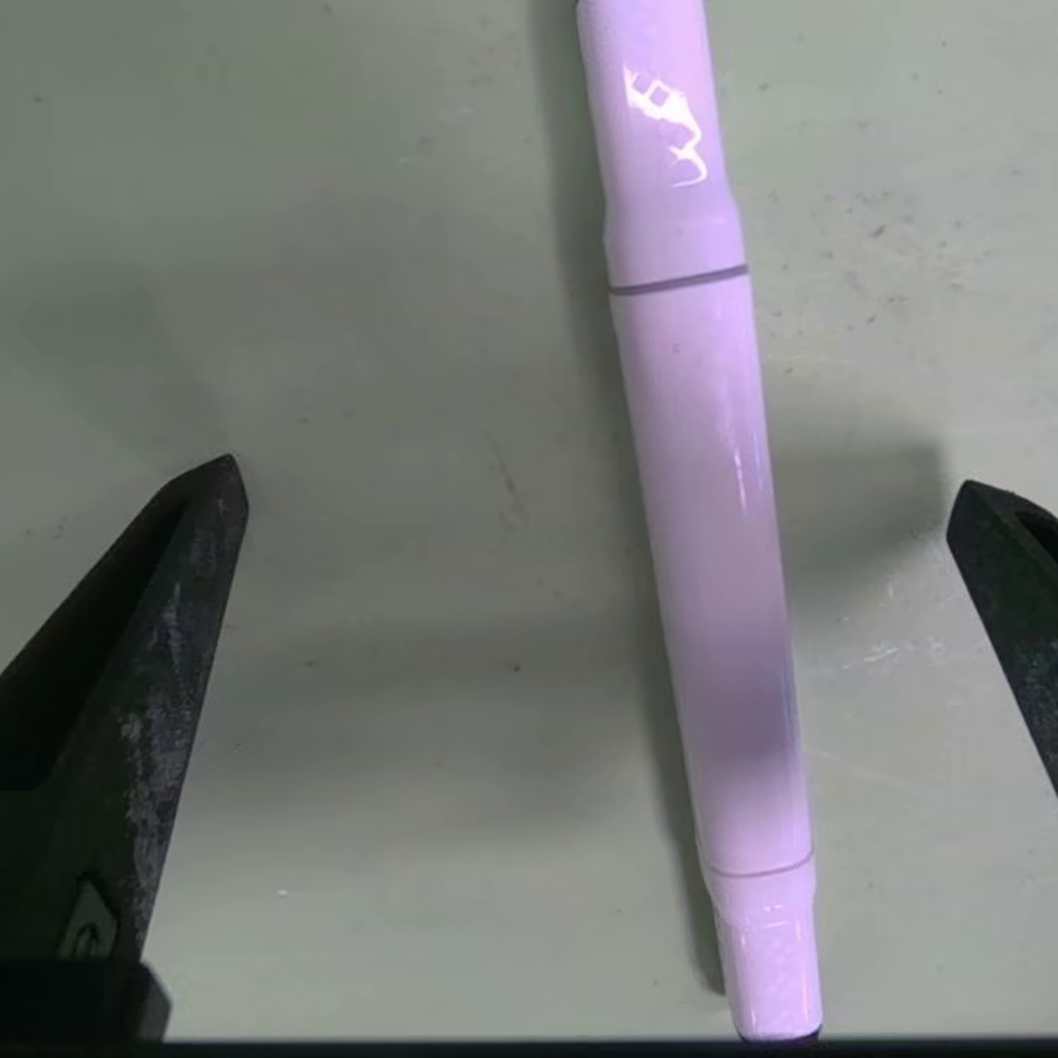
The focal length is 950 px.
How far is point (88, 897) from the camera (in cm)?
7.5
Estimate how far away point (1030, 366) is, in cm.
12.5
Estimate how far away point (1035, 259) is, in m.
0.12
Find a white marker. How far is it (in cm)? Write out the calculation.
Pixel: (706, 588)
Edge pixels: (648, 524), (775, 509)
Apparent size = √((775 − 648)² + (524 − 509)²) = 128 px
Real size ≈ 1.5 cm
Distance = focal length × real size / apparent size = 950 × 1.5 / 128 = 11.1 cm
